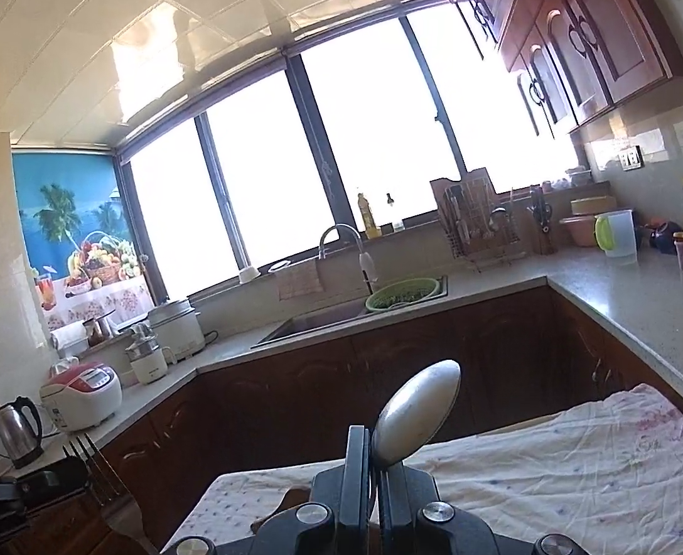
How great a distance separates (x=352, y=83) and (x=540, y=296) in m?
1.486

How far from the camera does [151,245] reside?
7.761 ft

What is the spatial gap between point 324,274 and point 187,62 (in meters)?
1.423

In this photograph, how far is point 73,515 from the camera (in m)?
0.766

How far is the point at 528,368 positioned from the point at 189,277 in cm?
200.6

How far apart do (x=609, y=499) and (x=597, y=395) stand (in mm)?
594

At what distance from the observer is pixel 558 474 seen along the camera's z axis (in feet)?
1.201

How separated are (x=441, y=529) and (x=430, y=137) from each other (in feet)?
6.584

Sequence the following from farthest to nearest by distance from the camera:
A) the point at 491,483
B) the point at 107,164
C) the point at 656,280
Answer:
the point at 107,164, the point at 656,280, the point at 491,483

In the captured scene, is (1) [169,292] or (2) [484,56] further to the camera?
(1) [169,292]

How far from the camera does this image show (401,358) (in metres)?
1.307

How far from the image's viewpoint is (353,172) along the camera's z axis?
6.532 ft

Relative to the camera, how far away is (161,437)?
1.228 meters

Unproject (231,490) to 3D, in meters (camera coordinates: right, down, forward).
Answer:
(-0.201, 0.364, 0.586)

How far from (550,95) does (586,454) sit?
1.353 meters

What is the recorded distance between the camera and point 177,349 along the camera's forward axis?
70.89 inches

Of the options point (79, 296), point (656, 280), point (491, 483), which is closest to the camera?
point (491, 483)

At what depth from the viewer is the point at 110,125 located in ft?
6.625

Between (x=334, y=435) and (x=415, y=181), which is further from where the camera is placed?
(x=415, y=181)

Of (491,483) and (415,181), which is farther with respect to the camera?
(415,181)

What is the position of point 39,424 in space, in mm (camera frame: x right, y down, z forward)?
(-1108, 466, 1007)

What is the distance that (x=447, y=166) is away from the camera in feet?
6.110

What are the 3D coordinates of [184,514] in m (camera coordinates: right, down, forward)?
(-0.611, 0.853, 1.160)
